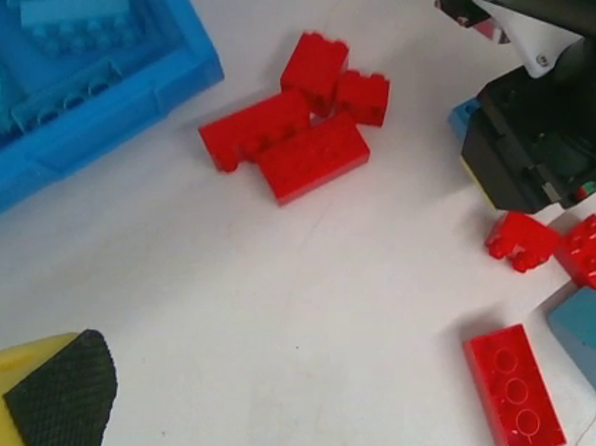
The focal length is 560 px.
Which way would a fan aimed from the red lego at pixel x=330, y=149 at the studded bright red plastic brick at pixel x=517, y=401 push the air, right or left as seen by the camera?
right

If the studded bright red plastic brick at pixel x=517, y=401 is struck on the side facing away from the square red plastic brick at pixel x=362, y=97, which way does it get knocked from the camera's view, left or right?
left

